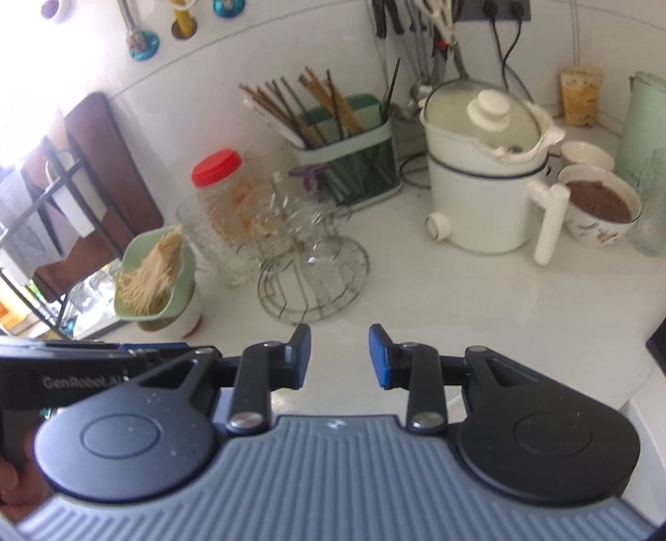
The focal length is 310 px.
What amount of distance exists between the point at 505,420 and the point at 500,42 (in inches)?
29.83

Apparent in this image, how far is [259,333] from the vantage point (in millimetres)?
414

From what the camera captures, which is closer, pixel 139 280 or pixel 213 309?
pixel 139 280

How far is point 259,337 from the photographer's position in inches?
16.13

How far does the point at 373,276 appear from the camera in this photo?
43.7 centimetres

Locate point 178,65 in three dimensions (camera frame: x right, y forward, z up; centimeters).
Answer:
(-27.4, 40.2, 32.8)

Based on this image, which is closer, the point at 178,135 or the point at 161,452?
the point at 161,452

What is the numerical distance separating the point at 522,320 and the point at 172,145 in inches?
24.65

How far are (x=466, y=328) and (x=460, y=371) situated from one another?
0.943 ft

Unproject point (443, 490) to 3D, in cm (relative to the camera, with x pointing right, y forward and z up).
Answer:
(1.7, 3.5, -3.7)

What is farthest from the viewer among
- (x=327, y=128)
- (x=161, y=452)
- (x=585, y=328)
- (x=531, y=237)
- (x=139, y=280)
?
(x=327, y=128)

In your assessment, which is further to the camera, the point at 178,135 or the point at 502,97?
the point at 178,135

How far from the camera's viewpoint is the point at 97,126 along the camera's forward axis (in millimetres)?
378

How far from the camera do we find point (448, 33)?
369mm

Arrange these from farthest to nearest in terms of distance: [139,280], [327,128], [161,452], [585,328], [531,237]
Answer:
[327,128] → [531,237] → [139,280] → [585,328] → [161,452]

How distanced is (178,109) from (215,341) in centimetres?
40.3

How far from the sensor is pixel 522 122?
332mm

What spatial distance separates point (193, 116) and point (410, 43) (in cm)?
40.5

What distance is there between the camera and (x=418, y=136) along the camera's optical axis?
60.7cm

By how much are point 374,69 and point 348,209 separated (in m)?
0.278

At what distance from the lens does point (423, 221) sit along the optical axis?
49.3 centimetres

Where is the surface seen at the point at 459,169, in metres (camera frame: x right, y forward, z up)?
(0.145, 0.335, 0.103)

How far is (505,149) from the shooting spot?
0.945ft
